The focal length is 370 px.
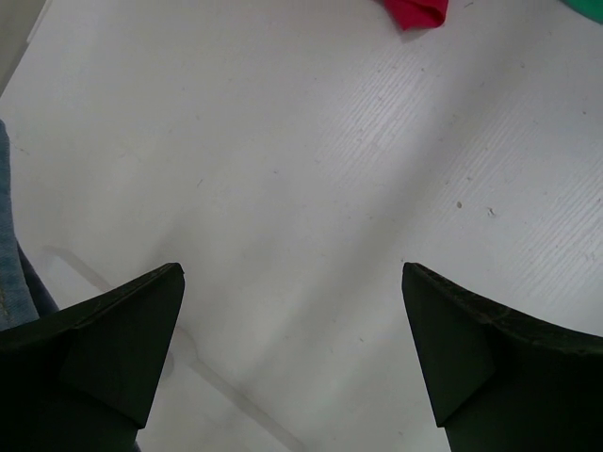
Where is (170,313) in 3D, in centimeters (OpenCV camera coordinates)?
(-5.1, 3.1, 13.8)

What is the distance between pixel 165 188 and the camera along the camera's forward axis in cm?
38.9

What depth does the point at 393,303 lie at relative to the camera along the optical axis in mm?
342

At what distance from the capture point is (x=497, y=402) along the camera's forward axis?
76 millimetres

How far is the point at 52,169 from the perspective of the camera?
0.419 metres

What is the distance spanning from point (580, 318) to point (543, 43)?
236 mm

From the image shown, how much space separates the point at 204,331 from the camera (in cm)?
38.1

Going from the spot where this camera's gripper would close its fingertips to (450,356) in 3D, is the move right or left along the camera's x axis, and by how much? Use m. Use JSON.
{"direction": "right", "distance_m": 0.046}

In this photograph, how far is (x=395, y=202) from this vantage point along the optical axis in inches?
13.38

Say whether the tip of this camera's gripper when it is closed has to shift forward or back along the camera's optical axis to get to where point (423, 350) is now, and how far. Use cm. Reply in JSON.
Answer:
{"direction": "back", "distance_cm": 2.6}

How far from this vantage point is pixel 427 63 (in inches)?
13.04

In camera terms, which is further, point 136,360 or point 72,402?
point 136,360

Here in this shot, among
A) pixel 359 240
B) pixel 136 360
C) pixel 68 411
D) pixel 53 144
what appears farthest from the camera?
pixel 53 144

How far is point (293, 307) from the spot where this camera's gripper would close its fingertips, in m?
0.220

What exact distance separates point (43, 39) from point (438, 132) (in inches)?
17.72

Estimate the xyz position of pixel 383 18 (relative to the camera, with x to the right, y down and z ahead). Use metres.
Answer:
(0.074, -0.197, 0.338)

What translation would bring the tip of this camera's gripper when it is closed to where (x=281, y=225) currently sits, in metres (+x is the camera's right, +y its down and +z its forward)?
(-0.017, -0.022, 0.214)

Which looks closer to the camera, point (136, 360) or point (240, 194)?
point (136, 360)

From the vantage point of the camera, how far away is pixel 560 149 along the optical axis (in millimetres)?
310

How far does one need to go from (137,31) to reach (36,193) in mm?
218

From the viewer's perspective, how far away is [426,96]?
0.332 metres

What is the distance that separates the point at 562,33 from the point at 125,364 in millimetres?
394

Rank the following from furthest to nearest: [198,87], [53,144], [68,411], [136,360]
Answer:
1. [53,144]
2. [198,87]
3. [136,360]
4. [68,411]

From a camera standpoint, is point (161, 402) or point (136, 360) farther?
point (161, 402)

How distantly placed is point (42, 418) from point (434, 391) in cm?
10.2

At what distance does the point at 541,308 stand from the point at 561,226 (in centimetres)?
7.3

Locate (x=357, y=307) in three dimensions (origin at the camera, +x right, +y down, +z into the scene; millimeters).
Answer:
(51, 72, 349)
